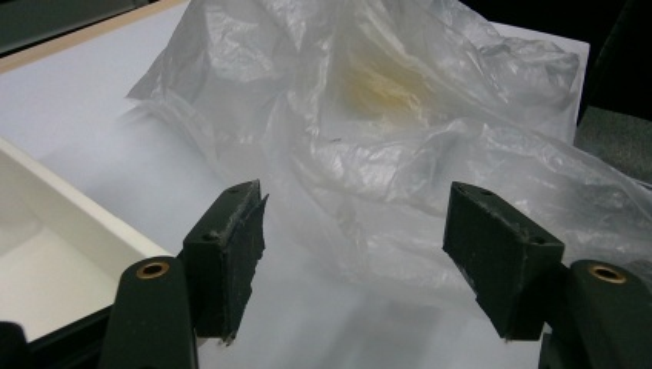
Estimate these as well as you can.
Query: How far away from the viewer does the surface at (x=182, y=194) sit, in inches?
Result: 9.2in, roughly.
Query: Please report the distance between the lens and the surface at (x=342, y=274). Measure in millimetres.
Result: Maybe 195mm.
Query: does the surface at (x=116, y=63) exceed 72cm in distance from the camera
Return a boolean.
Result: False
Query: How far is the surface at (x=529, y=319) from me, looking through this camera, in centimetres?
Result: About 7.5cm from the camera.
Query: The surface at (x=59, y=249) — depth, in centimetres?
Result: That's 20.0cm.
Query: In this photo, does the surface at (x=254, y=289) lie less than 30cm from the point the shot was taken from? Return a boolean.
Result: True
